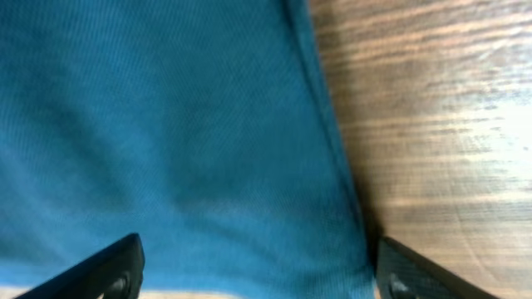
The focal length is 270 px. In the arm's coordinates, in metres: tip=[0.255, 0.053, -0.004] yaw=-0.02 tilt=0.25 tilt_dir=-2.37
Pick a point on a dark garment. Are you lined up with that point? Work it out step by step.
Dark garment: at (170, 137)
Spot straight below the gripper: (265, 237)
Offset right in the picture: about -0.030 m
Offset up in the picture: about 0.038 m
Picture right, in the arm's axes = (cos(yaw), sin(yaw)) = (cos(-0.02), sin(-0.02)) = (1.000, -0.020)
Picture up, in the arm's axes = (-sin(yaw), cos(yaw)) = (0.020, 1.000)
Move = offset right * picture right + offset up * picture up = -0.030 * (1.000, -0.020) + 0.038 * (0.020, 1.000) = (-0.029, 0.039) m
New position = tip + move = (0.255, 0.053) + (-0.029, 0.039) = (0.226, 0.092) m
Length of the move = sqrt((-0.029)^2 + 0.039^2) = 0.049 m
Lined up (within 0.02 m)? 0.049 >= 0.02, so no
